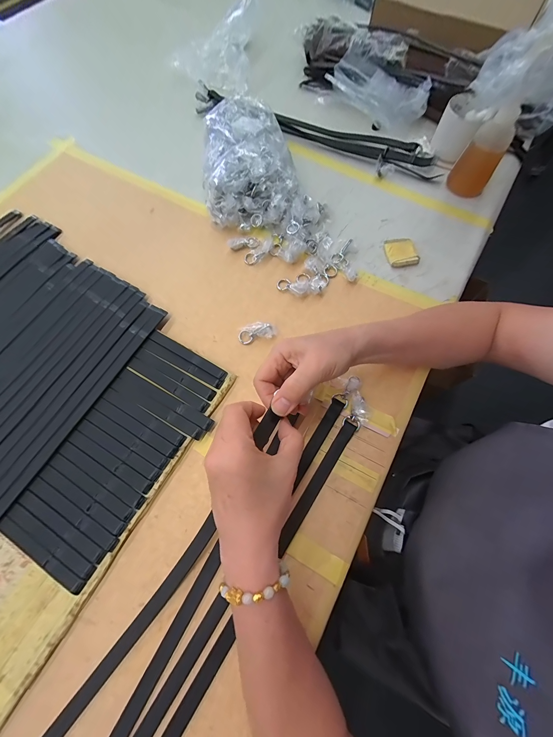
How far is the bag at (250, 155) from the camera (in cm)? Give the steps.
Edge pixels: (247, 97), (247, 230)
True span ≈ 23.7 cm
Span in pixels = 230 - 97 = 133 px
Focal length ≈ 280 px
Distance from the camera = focal length · true span / span in pixels = 280 · 23.7 / 133 = 49.9 cm
